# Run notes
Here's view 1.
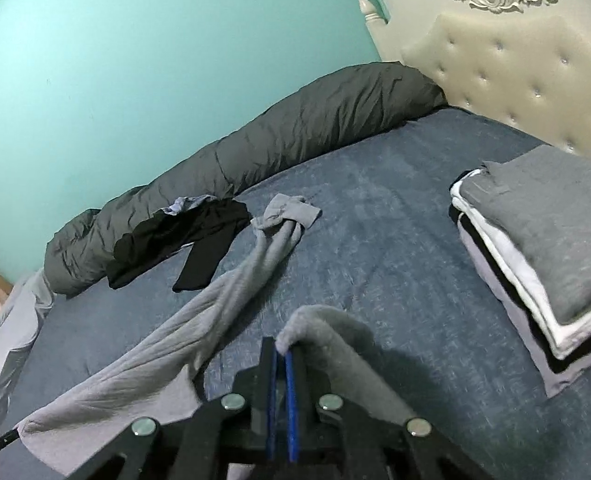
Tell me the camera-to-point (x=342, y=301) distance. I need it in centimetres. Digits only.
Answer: 45.4
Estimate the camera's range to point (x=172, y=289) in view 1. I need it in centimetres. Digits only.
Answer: 68.7
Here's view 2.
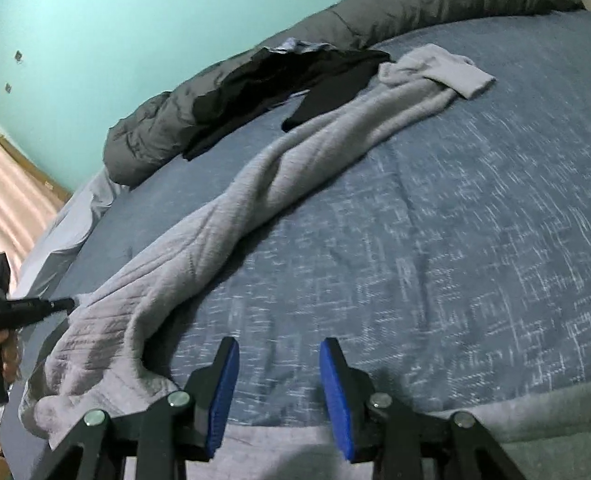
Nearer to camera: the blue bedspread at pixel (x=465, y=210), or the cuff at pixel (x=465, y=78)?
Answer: blue bedspread
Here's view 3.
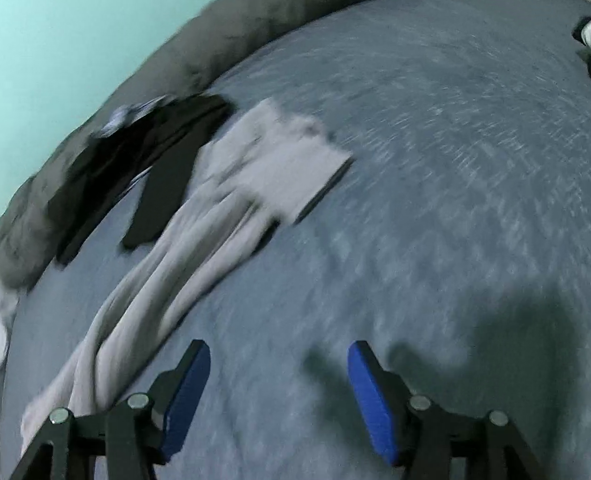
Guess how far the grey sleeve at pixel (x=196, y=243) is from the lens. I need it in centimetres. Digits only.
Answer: 23.1
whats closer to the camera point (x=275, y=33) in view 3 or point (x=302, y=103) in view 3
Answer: point (x=302, y=103) in view 3
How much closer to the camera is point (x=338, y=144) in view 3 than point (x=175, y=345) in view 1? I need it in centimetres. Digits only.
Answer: 19.4
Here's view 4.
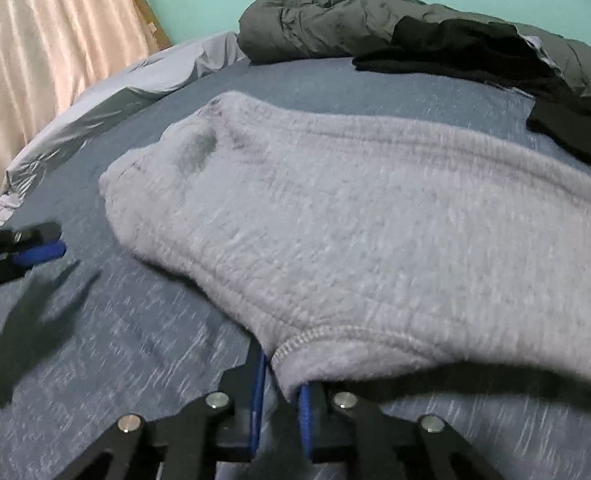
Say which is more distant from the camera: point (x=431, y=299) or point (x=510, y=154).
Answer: point (x=510, y=154)
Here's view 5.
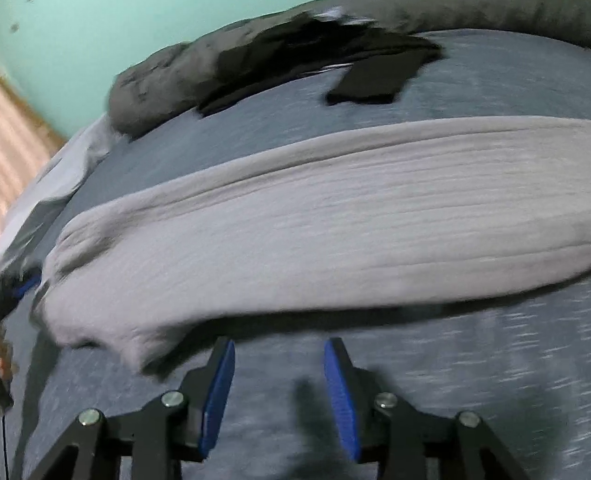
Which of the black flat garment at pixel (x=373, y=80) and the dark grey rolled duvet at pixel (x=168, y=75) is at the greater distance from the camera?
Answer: dark grey rolled duvet
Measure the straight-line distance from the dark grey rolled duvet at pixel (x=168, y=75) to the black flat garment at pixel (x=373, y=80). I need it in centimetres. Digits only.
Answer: 62.0
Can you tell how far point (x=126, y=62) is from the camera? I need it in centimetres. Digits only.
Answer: 96.5
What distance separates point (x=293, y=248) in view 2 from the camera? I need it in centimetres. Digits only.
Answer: 23.9
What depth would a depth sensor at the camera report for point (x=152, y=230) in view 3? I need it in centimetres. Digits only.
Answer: 33.0
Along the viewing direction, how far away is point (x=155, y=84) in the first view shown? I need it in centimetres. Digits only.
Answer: 98.2
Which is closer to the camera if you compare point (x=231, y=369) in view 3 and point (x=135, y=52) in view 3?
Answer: point (x=231, y=369) in view 3
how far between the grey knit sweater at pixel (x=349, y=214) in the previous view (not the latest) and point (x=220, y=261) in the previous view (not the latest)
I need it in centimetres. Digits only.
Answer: 7.2
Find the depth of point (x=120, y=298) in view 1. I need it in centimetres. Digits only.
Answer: 77.1
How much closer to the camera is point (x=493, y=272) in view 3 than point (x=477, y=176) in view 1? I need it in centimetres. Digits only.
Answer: 24.4
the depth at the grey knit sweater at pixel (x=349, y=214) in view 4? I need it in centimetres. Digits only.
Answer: 15.3
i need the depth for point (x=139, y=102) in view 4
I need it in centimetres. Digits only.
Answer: 73.3
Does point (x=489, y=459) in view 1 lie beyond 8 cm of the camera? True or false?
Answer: True
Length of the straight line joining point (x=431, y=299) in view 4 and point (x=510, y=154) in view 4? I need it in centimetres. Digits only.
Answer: 14.9
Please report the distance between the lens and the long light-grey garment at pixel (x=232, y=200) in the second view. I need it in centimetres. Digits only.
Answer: 25.7
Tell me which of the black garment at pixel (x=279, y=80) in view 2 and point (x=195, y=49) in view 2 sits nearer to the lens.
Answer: black garment at pixel (x=279, y=80) in view 2
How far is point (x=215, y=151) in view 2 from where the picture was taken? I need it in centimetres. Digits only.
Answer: 60.5
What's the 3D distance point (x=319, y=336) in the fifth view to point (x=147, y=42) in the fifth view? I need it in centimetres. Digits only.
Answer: 135.0
